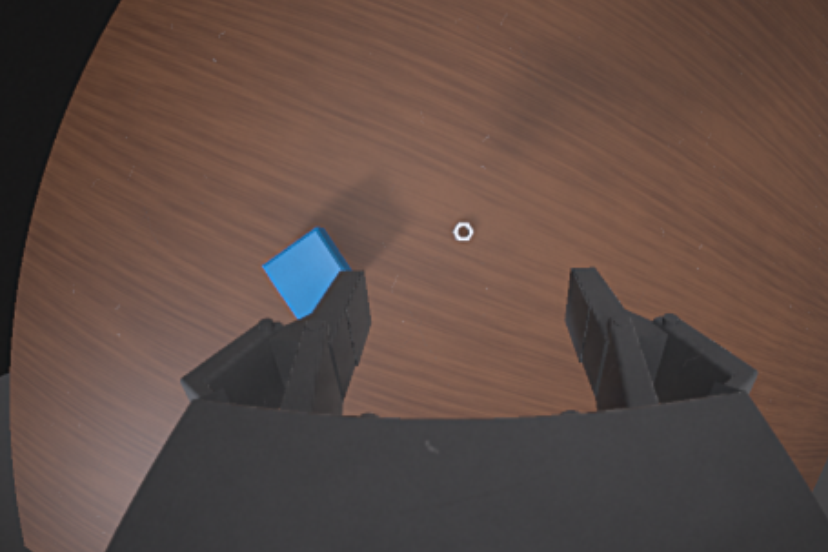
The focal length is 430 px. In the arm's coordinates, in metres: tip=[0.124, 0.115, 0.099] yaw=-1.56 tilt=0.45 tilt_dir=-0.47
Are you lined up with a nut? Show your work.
Nut: at (466, 228)
Going straight down, the gripper lands at: (432, 273)
Offset right in the image: about 0.019 m
Offset up in the image: about 0.024 m
Image right, in the arm's axes = (cos(yaw), sin(yaw)) = (cos(-1.56), sin(-1.56)) = (0.011, -1.000)
Image up, in the arm's axes = (-sin(yaw), cos(yaw)) = (1.000, 0.011)
Move = offset right * image right + offset up * image up = 0.019 * (0.011, -1.000) + 0.024 * (1.000, 0.011) = (0.024, -0.019) m
Goal = tip + move = (0.124, 0.115) + (0.024, -0.019) = (0.148, 0.096) m
Length of the move = sqrt(0.024^2 + (-0.019)^2) = 0.031 m
Lined up (within 0.02 m)? 0.031 >= 0.02, so no
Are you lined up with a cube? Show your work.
Cube: at (306, 270)
Going straight down, the gripper lands at: (432, 273)
Offset right in the image: about -0.065 m
Offset up in the image: about 0.006 m
Image right, in the arm's axes = (cos(yaw), sin(yaw)) = (cos(-1.56), sin(-1.56)) = (0.011, -1.000)
Image up, in the arm's axes = (-sin(yaw), cos(yaw)) = (1.000, 0.011)
Move = offset right * image right + offset up * image up = -0.065 * (0.011, -1.000) + 0.006 * (1.000, 0.011) = (0.005, 0.065) m
Goal = tip + move = (0.124, 0.115) + (0.005, 0.065) = (0.129, 0.180) m
Length of the move = sqrt(0.005^2 + 0.065^2) = 0.065 m
Lined up (within 0.02 m)? 0.065 >= 0.02, so no
